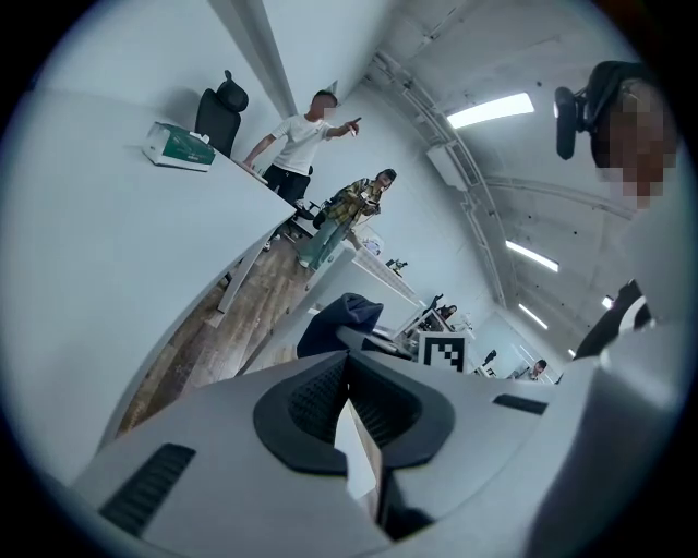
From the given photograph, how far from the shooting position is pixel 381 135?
7.906 ft

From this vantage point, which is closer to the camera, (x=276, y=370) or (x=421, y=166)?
(x=276, y=370)

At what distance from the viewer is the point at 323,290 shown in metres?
0.265

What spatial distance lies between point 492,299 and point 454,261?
3007mm

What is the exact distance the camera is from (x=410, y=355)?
186 millimetres

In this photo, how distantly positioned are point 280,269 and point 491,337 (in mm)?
6563

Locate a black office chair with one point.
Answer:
(221, 110)

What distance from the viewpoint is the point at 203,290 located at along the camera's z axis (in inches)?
5.32

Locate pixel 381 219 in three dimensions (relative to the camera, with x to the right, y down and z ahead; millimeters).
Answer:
(677, -1094, 3130)

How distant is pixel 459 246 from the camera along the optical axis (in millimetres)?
3669

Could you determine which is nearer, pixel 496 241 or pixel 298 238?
pixel 298 238

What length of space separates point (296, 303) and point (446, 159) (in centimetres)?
335.2

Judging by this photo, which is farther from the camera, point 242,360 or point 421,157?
point 421,157

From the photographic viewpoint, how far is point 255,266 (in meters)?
1.380

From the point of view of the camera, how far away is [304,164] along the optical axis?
142.0cm

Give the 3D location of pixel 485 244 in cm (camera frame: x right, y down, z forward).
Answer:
(321.6, -69.8, 312.4)

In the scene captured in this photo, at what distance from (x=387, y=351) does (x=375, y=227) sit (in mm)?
3206

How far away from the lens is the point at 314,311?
0.312m
